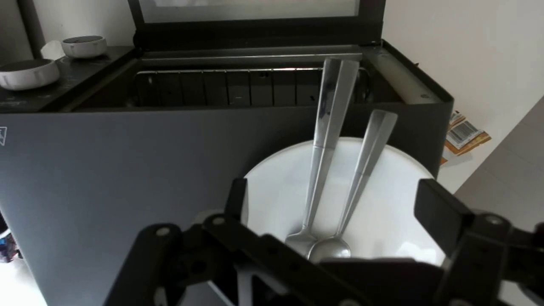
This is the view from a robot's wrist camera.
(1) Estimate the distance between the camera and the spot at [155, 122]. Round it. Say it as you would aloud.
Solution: twenty-two centimetres
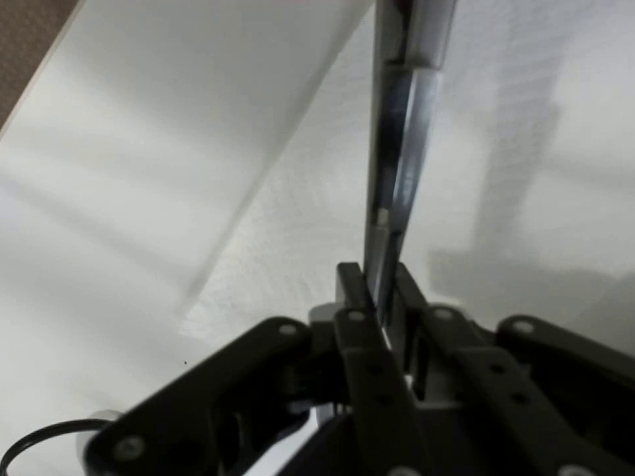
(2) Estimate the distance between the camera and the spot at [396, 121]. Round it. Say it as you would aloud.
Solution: twelve centimetres
